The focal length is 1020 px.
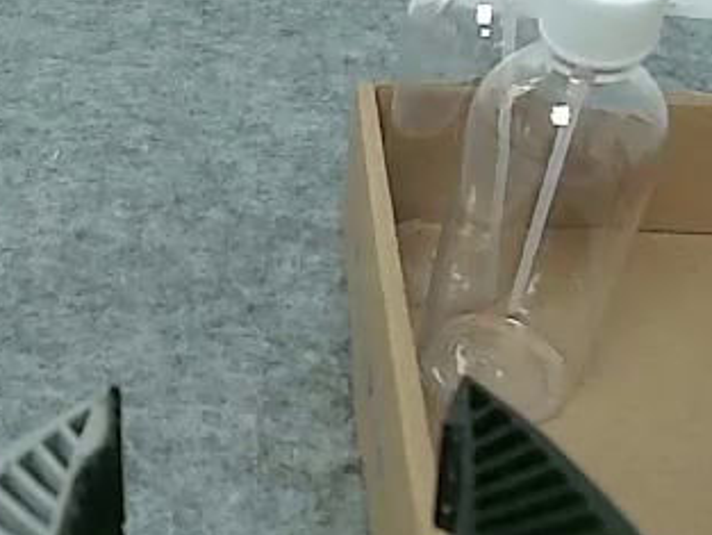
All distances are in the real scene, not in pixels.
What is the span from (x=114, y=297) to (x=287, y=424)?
7.7 centimetres

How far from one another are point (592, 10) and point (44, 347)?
19.4cm

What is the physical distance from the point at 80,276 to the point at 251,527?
0.365 feet

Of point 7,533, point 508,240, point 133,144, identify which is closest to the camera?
point 7,533

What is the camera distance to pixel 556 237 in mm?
287

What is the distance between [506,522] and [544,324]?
208 mm

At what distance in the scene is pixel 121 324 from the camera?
1.098 feet

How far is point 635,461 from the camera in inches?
12.86

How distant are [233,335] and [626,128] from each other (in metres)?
0.141

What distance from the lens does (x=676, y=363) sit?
1.166 ft

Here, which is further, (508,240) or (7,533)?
(508,240)

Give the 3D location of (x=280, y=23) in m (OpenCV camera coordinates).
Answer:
(-0.034, -0.112, 0.472)

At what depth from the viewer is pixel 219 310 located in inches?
13.53

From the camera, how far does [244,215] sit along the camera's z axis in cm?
37.7

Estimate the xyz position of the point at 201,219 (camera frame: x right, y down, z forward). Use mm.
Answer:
(-56, -17, 373)

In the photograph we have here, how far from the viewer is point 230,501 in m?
0.295

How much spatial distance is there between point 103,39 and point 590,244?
25.7 centimetres

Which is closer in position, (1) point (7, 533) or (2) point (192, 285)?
(1) point (7, 533)

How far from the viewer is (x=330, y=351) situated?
0.335m

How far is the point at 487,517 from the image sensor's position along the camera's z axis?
0.361ft

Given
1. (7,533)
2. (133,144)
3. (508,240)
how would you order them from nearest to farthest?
(7,533) → (508,240) → (133,144)

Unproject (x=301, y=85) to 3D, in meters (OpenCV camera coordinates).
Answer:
(-0.023, -0.078, 0.441)
